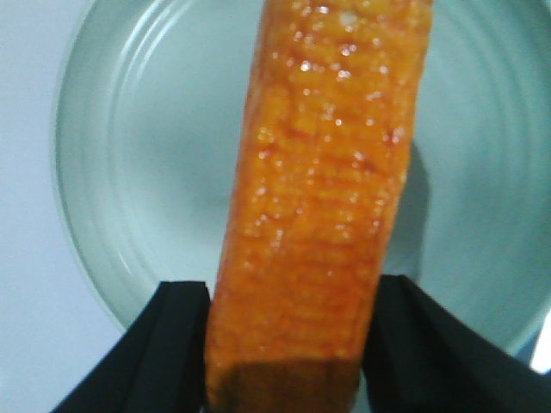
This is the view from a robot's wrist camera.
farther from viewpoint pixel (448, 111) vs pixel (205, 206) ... Pixel (205, 206)
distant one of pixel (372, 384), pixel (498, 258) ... Pixel (498, 258)
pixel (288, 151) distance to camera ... 3.4 in
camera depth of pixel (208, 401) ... 3.7 in
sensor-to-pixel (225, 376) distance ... 3.6 in
